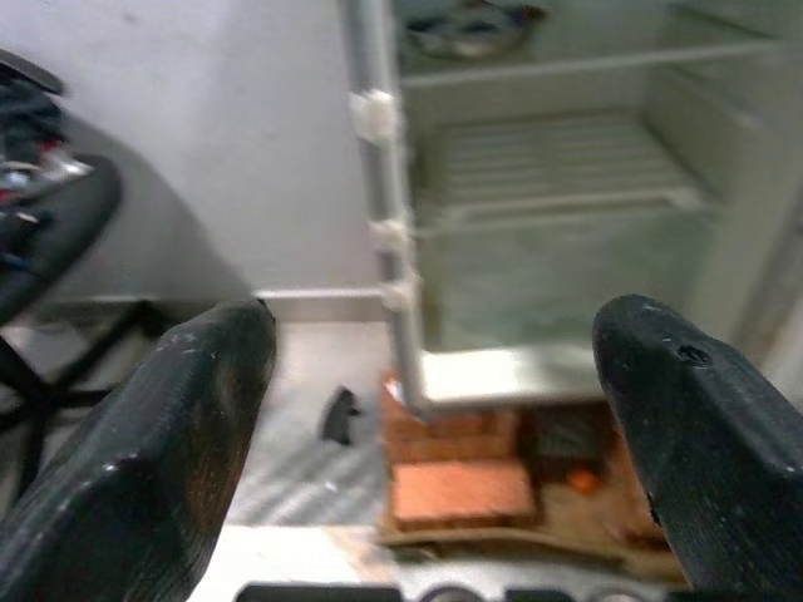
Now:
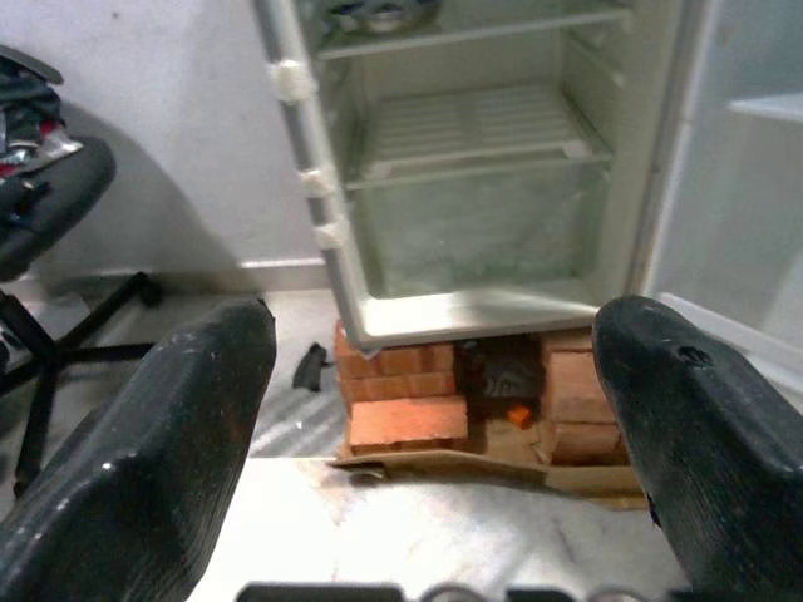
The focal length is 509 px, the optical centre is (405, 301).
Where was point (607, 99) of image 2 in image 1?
[721, 142]
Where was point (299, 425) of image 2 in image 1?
[330, 487]
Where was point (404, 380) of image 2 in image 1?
[456, 442]
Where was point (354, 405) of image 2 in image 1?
[396, 468]
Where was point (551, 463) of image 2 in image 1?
[625, 542]
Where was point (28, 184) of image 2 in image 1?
[27, 216]
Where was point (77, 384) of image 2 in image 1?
[70, 429]
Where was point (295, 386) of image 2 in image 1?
[323, 439]
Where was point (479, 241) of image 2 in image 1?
[554, 293]
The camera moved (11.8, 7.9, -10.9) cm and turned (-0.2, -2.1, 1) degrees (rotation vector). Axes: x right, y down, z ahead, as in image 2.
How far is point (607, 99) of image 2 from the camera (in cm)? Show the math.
In image 1: (721, 142)
Lens distortion: small
Without the rotation = (721, 142) rotated by (0.2, 2.1, -1) degrees = (745, 130)
Disparity in x = 745 − 607 = 138 px
Pixels from centre = 745 − 405 = 340 px
Depth = (focal length × move right − pixels from centre × move ahead) / disparity = (509 × 11.8 − 340 × (-10.9)) / 138 = (6006.2 − (-3706)) / 138 = 9712.2 / 138 = 70.4 cm
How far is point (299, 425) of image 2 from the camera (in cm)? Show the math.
In image 1: (330, 487)
Lens distortion: small
Without the rotation = (330, 487) rotated by (0.2, 2.1, -1) degrees = (352, 485)
Disparity in y = 485 − 425 = 60 px
Pixels from centre = 485 − 301 = 184 px
Depth = (focal length × move down − pixels from centre × move ahead) / disparity = (509 × 7.9 − 184 × (-10.9)) / 60 = (4021.1 − (-2005.6)) / 60 = 6026.7 / 60 = 100.4 cm
